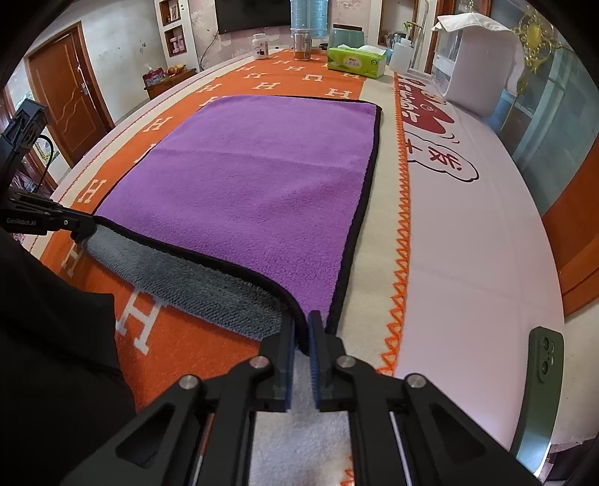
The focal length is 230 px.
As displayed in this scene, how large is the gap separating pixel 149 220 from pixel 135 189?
0.07 meters

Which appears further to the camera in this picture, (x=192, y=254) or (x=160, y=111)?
(x=160, y=111)

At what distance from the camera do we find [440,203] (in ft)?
0.64

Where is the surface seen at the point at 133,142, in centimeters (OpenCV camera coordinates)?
(-29.0, -19.8, 28.1)

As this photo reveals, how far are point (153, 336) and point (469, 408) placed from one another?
23.3cm

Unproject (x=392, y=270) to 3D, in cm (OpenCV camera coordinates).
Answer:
(6.7, 1.0, 15.8)

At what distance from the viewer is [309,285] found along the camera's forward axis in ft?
0.48

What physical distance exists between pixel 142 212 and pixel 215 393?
19.8 cm

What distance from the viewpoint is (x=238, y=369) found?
7.2 centimetres

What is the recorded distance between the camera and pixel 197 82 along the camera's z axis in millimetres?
439

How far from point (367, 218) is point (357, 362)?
132 mm

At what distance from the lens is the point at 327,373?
2.89 inches

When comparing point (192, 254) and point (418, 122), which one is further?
point (418, 122)

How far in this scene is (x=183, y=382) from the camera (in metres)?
0.06

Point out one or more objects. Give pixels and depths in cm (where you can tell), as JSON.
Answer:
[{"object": "can", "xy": [301, 46]}, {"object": "white bottle", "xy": [260, 46]}, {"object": "grey underside", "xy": [187, 276], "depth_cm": 14.9}, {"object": "green tissue pack", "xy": [356, 62]}, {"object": "white appliance", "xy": [476, 63]}, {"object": "green phone", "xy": [539, 389]}]

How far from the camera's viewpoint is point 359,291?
0.15 m

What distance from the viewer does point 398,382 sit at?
0.224ft

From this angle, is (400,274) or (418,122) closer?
(400,274)
